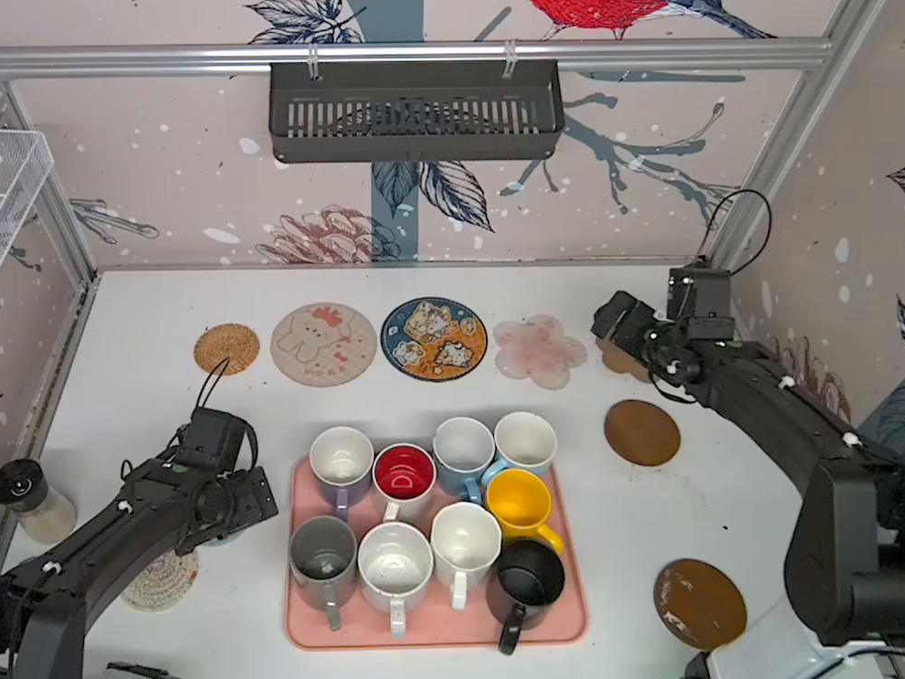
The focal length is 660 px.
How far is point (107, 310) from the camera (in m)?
1.184
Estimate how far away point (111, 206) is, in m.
1.181
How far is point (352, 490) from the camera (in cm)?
86.8
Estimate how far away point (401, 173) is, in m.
1.138
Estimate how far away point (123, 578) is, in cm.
52.7
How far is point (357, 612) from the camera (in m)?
0.835
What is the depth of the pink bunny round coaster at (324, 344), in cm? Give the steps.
Actual size ≈ 17.7 cm
Edges: (271, 344), (376, 344)
Size in pixels = 376 − 271 = 105 px
Distance = focal length × actual size ÷ size in pixels = 660 × 17.7 ÷ 105 = 111.3 cm
